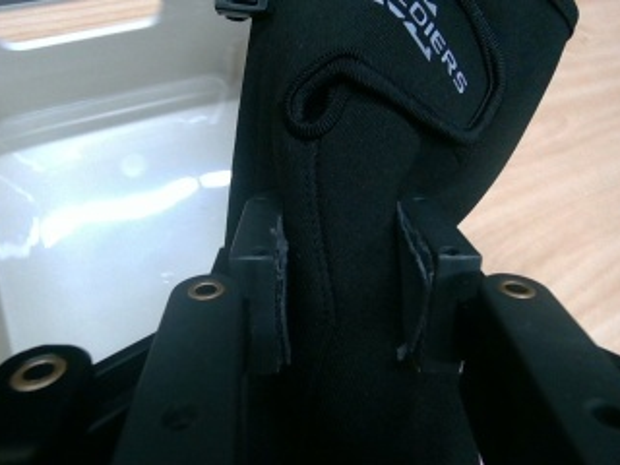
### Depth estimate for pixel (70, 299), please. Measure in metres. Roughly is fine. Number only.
0.23

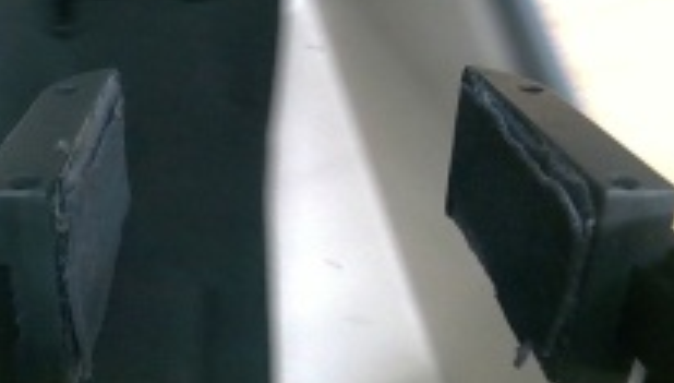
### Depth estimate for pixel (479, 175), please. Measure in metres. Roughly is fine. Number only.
0.10

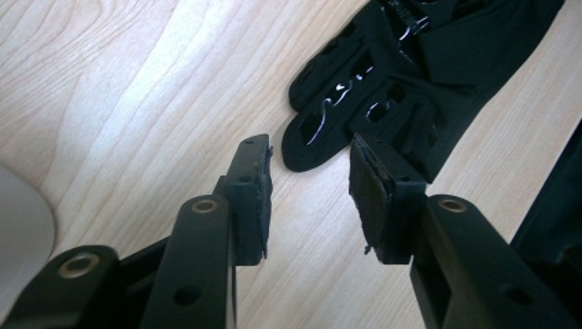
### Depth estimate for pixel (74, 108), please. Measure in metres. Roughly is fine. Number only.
0.15

